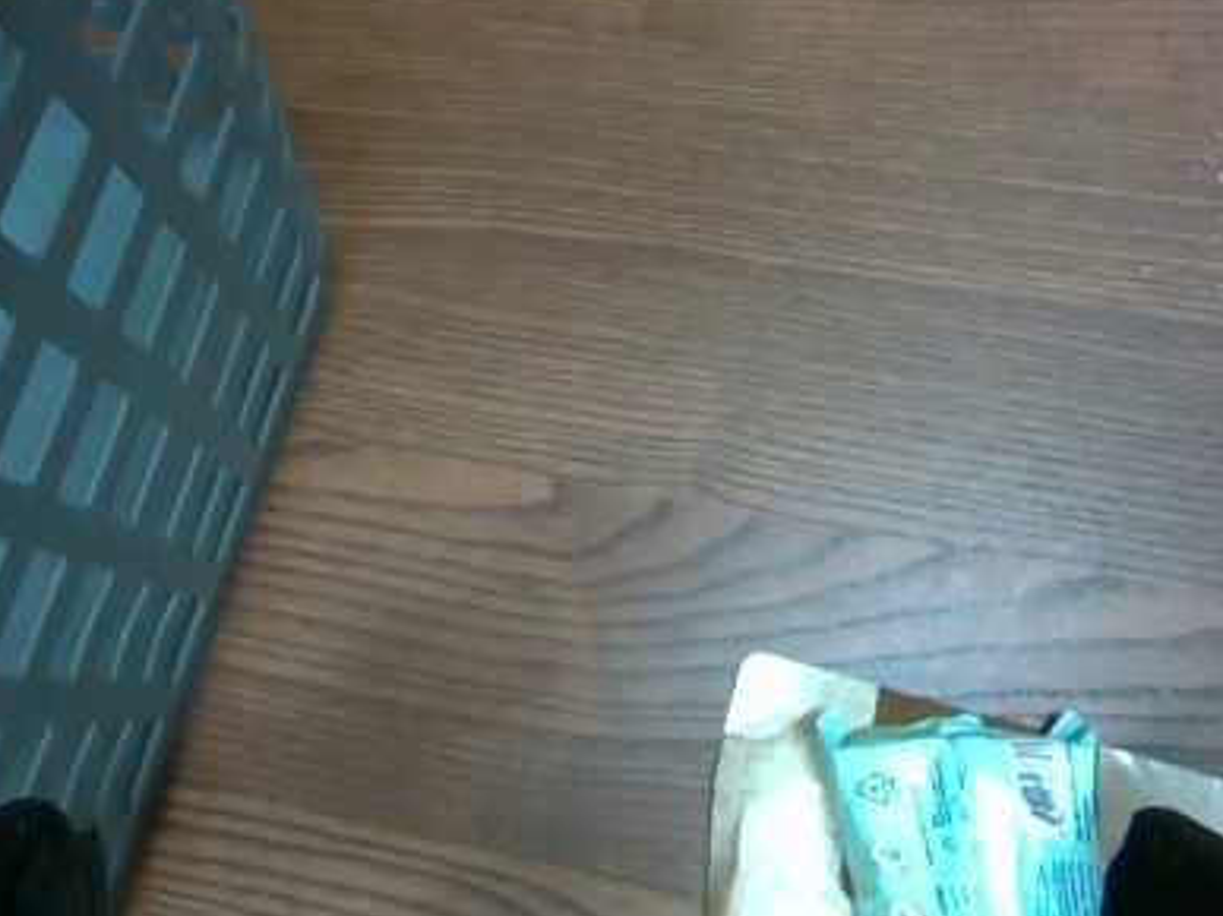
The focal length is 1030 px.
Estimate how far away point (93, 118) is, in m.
0.200
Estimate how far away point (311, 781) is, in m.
0.335
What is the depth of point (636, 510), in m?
0.346
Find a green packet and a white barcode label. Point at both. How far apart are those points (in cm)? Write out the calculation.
Green packet: at (968, 813), depth ≈ 28.3 cm
White barcode label: at (1038, 756), depth ≈ 29.3 cm
Difference across the image ≈ 2.7 cm
Depth difference = 29.3 − 28.3 = 1.0 cm
Straight-line distance = √(difference across the image² + depth difference²) = √(2.7² + 1.0²) = 2.9 cm
